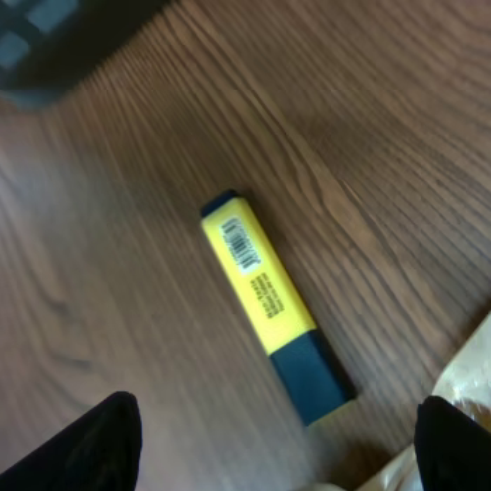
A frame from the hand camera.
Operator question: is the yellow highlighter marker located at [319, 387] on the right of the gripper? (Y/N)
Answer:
Y.
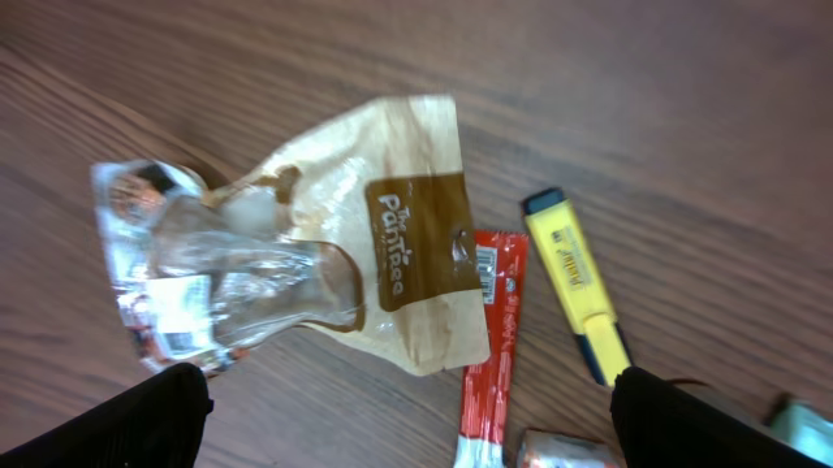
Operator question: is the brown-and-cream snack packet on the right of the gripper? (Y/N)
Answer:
N.
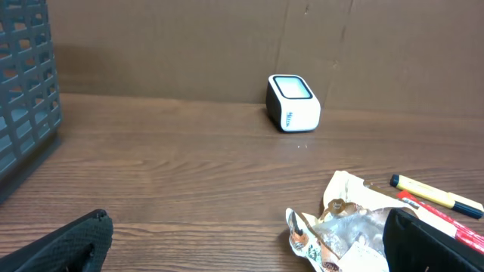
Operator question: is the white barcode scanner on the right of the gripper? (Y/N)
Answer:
Y.
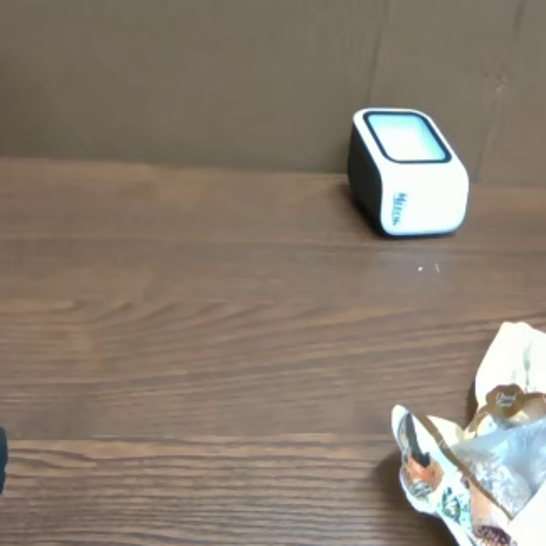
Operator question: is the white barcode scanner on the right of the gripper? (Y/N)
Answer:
Y.
